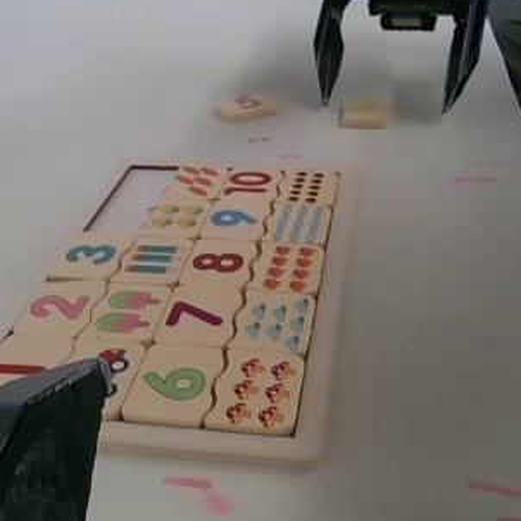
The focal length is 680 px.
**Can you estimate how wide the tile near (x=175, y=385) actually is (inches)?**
roughly 1.0 inches

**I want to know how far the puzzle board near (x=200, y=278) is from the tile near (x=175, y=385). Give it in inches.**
Straight line: 2.5 inches.

